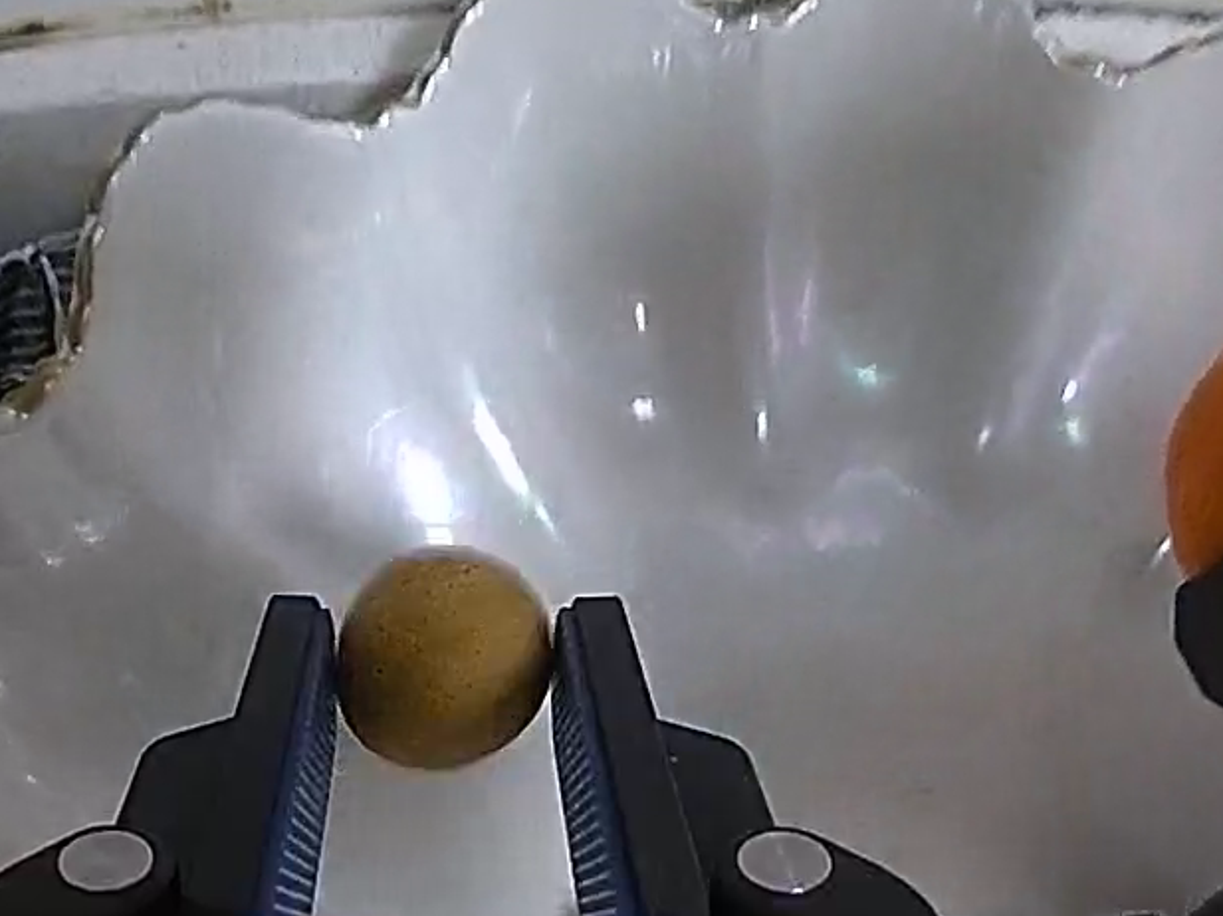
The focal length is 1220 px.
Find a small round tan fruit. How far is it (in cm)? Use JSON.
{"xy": [439, 653], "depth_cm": 11.2}
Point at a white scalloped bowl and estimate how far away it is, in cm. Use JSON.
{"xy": [813, 330], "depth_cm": 19.4}
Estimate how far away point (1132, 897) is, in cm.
15.6
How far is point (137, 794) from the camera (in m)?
0.089
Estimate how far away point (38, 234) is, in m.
0.229
